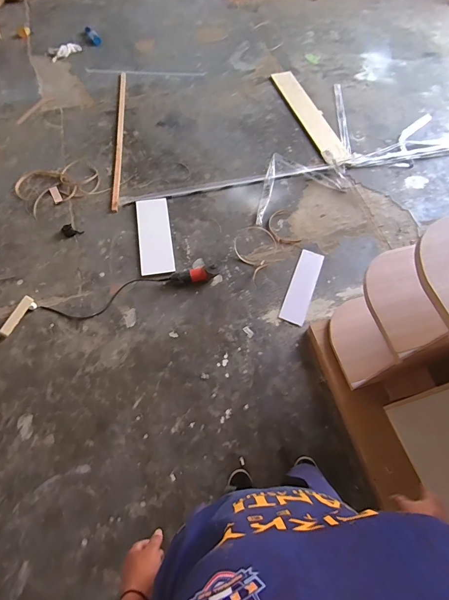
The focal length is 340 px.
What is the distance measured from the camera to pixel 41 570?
3.811 ft

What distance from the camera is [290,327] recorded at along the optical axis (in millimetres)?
1568

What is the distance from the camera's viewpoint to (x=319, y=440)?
134.2 centimetres

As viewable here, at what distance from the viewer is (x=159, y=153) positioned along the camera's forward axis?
6.939 feet

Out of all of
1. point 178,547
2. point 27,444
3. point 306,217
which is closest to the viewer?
point 178,547

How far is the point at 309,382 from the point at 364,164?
1.377 meters

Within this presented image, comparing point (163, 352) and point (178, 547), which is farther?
point (163, 352)

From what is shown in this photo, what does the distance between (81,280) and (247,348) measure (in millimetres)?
874

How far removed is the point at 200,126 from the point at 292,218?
37.59 inches

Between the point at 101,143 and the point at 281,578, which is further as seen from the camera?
the point at 101,143

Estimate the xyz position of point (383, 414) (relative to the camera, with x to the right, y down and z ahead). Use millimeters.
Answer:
(647, 464, 1366)

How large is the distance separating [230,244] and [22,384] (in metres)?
1.147

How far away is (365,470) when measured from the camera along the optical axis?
1281 mm

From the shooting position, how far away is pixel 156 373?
1454mm

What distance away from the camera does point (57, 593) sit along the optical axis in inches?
45.57

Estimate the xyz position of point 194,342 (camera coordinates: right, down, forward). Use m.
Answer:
(-0.134, 0.193, 1.521)

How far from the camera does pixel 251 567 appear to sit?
0.242 m

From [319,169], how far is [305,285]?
80.1 cm

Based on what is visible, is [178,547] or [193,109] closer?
[178,547]

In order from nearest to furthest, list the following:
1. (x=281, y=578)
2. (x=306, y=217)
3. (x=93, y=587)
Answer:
1. (x=281, y=578)
2. (x=93, y=587)
3. (x=306, y=217)

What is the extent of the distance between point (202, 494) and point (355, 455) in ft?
2.009

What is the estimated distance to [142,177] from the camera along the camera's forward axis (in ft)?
6.466

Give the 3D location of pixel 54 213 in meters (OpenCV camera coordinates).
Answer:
(-0.940, -0.480, 1.851)
